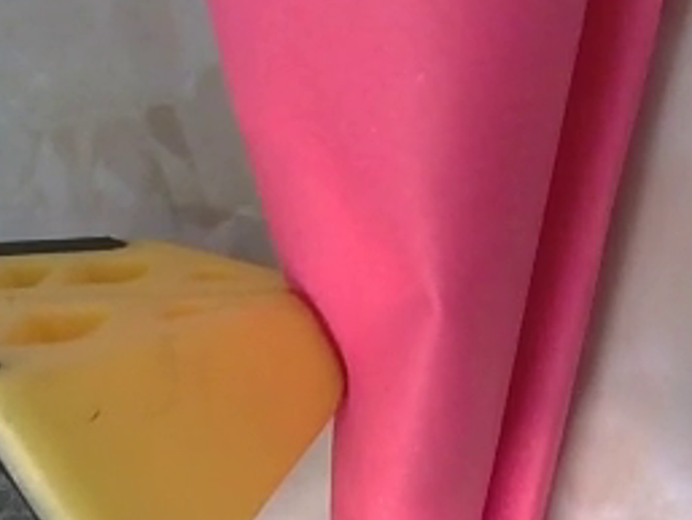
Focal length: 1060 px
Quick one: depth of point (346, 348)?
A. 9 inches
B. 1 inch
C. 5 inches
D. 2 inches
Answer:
C
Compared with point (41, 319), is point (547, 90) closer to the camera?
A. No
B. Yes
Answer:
B
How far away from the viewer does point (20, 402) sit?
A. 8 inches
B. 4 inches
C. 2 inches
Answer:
B
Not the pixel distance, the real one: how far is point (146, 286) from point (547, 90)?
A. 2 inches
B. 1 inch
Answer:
A
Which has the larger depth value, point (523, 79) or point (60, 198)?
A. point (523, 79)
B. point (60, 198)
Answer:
B
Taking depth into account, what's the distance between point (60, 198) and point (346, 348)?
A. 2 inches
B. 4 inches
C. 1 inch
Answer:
B
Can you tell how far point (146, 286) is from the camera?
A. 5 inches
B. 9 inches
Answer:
A
